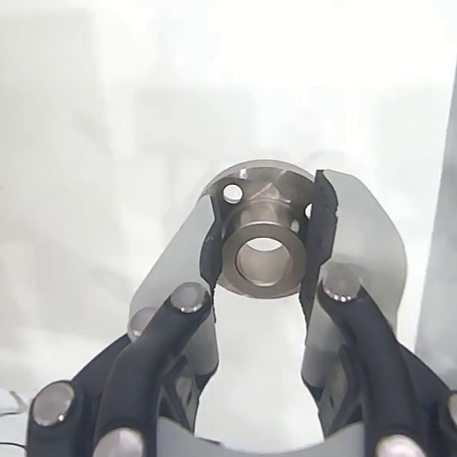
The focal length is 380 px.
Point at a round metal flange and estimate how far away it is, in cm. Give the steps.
Position in the image: (263, 197)
Edges: (247, 296), (261, 161)
Span in pixels = √((261 − 247)² + (296 − 161)²) = 136 px
Physical span ≈ 4.8 cm
Depth = focal length × physical span ÷ span in pixels = 380 × 4.8 ÷ 136 = 13.4 cm
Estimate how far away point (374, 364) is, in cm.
7.1
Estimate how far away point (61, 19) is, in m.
0.217
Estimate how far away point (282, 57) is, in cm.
19.3
